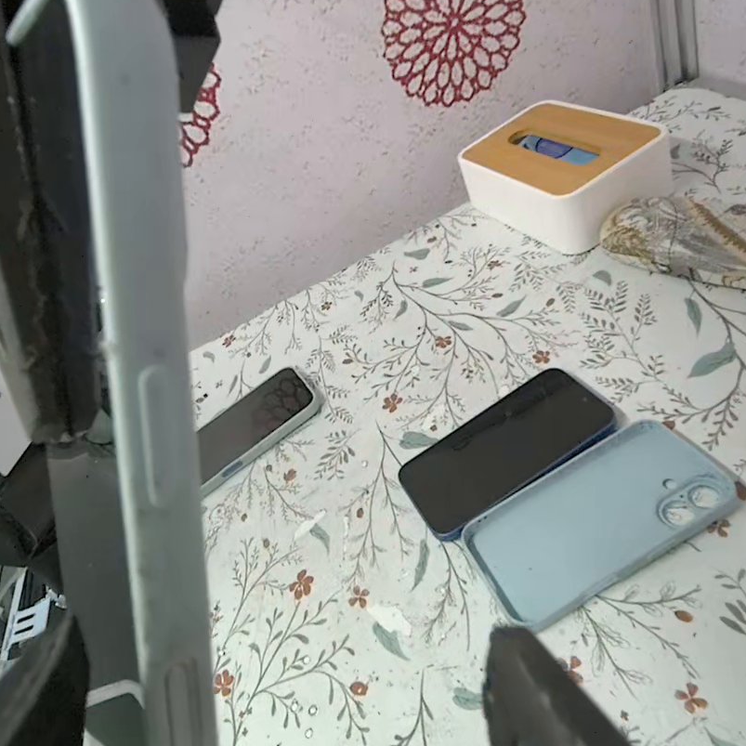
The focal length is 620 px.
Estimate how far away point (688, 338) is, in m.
0.453
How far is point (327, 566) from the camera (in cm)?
44.3
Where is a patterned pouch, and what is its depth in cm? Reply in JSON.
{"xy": [720, 242], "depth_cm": 46.3}
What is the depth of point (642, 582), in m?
0.348
